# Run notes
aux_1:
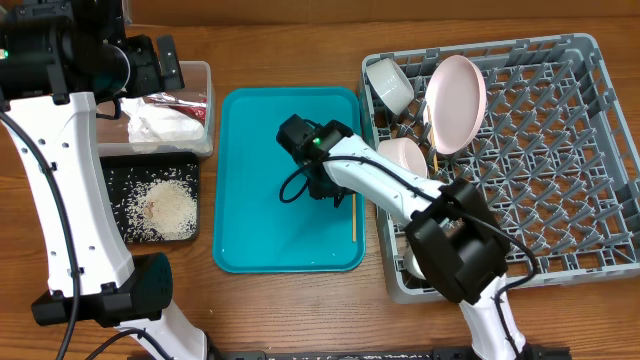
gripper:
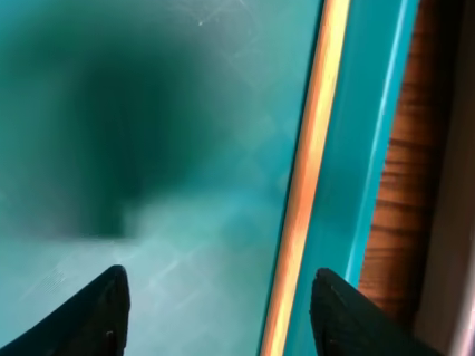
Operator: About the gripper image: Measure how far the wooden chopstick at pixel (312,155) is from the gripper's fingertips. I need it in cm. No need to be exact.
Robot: Approximately 5 centimeters
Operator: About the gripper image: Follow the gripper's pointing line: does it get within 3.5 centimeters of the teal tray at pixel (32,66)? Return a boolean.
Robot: False
